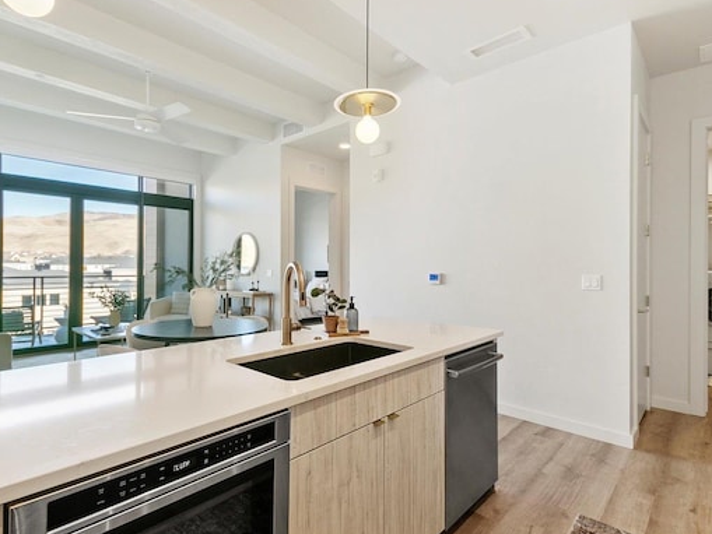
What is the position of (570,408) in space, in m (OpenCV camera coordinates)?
(1.59, 1.06, 3.10)

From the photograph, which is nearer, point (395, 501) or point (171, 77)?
point (395, 501)

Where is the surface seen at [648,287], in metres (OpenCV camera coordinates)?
(2.43, 0.17, 3.52)

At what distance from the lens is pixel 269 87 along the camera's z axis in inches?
181

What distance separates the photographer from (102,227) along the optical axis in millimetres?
6126

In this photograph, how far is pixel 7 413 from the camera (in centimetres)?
91

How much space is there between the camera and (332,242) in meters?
6.51

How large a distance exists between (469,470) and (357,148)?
349 centimetres

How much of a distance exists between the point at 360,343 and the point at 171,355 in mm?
876

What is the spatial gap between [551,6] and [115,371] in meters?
3.18

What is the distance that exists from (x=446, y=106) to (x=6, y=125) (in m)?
5.54

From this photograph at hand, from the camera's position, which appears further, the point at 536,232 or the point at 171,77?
the point at 171,77

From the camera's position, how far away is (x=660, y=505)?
214 cm

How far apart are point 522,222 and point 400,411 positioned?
2336 millimetres

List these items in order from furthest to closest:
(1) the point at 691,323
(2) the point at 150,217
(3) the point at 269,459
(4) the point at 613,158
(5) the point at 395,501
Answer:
(2) the point at 150,217
(1) the point at 691,323
(4) the point at 613,158
(5) the point at 395,501
(3) the point at 269,459

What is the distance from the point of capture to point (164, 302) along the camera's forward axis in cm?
536

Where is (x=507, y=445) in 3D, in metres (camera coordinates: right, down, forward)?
(1.03, 1.23, 2.84)

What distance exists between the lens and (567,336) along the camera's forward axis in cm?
312

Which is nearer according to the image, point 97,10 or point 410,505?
point 410,505

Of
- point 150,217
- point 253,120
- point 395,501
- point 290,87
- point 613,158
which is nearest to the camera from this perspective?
point 395,501

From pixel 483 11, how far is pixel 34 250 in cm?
616

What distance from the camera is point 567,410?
3.11 metres

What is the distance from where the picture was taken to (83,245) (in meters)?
5.88
